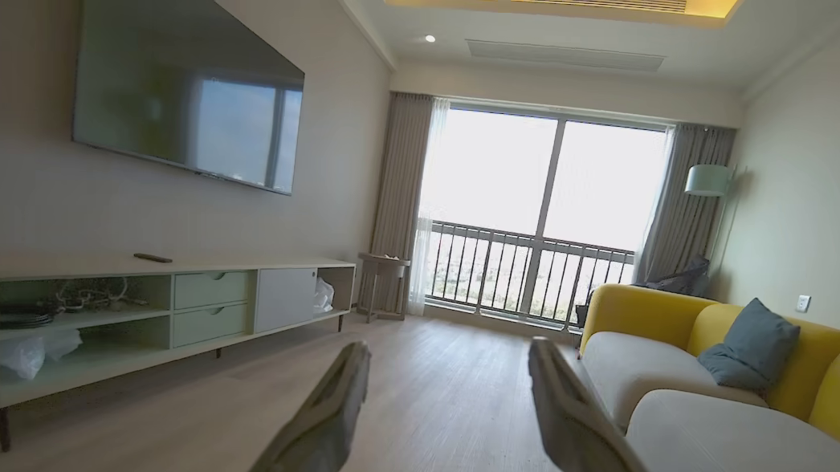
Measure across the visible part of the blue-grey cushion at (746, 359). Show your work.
Real span ≈ 32.1 cm
Edge pixels: (723, 384), (784, 320)
Span in pixels = √((784 - 723)² + (384 - 320)²) = 88 px
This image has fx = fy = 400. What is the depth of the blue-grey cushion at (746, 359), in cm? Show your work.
Distance = focal length × real span / span in pixels = 400 × 32.1 / 88 = 145.9 cm
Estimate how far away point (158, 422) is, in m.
1.272
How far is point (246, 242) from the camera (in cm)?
211.1
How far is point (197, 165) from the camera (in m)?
1.636
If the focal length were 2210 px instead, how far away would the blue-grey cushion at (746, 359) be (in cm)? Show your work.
Distance = focal length × real span / span in pixels = 2210 × 32.1 / 88 = 806.1 cm
